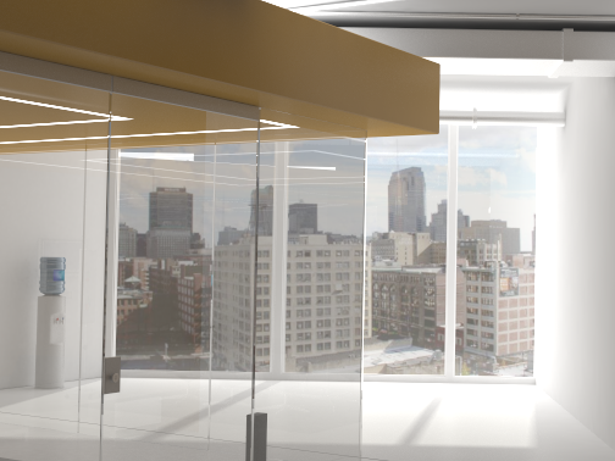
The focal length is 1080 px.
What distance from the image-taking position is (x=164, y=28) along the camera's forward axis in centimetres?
732

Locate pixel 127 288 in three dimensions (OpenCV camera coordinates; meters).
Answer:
(-1.27, 0.41, 7.77)

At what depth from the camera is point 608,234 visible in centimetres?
1204

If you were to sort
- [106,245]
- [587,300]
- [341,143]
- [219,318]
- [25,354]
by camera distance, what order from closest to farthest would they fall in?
[25,354]
[106,245]
[219,318]
[341,143]
[587,300]

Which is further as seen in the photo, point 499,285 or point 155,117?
point 499,285

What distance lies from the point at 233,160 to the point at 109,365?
6.72ft

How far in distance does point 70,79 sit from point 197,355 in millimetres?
2365

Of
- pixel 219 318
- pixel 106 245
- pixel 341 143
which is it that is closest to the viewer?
pixel 106 245

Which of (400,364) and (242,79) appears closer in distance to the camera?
(242,79)

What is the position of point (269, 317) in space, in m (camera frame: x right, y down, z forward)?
(-0.32, 0.73, 9.16)

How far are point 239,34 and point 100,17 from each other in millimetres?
1414

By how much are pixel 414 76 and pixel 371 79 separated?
2.66 ft

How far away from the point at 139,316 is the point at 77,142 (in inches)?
53.3

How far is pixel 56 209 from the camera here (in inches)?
284

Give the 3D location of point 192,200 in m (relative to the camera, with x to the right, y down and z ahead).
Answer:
(-0.88, -0.23, 8.35)

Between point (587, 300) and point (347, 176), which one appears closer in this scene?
point (347, 176)

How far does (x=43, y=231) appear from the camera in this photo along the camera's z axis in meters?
7.13

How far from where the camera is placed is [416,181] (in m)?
17.9

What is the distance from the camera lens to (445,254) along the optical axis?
17.8m

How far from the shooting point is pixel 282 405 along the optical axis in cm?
932

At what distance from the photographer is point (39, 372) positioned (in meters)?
7.11

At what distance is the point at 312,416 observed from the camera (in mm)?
9717

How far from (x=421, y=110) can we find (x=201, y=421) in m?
3.77
